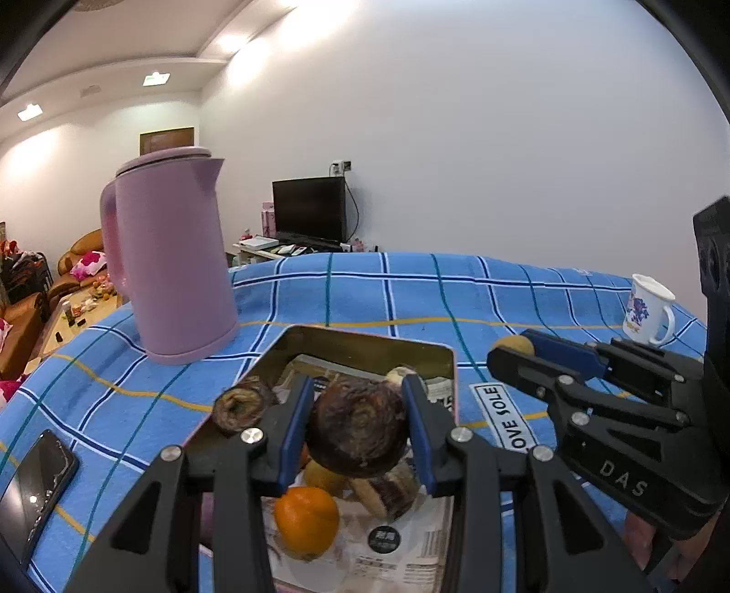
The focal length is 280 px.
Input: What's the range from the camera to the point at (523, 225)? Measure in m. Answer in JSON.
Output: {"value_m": 1.147}
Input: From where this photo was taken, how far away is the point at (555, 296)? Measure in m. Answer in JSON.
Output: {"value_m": 0.366}
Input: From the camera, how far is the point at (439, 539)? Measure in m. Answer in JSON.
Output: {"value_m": 0.115}
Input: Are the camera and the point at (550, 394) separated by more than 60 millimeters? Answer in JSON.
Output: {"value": true}
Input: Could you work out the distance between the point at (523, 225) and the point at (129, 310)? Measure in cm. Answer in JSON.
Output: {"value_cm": 148.7}
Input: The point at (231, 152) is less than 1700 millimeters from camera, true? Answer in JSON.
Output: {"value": false}
